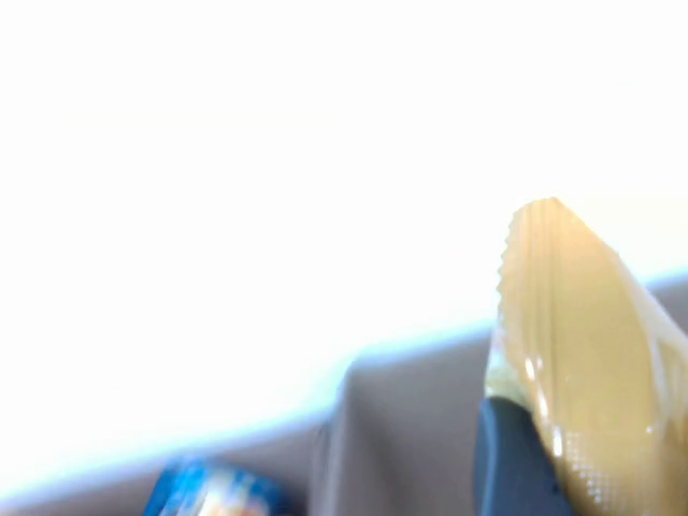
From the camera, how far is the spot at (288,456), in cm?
I'd say 38.6cm.

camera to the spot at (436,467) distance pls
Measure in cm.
Estimated at 36.8cm.

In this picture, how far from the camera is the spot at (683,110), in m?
It's 0.362m away.

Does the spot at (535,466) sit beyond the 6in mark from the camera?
no

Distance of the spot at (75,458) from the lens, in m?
The spot at (75,458) sits about 0.432m away.

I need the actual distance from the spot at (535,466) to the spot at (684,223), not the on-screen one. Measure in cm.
I get 36.3cm.

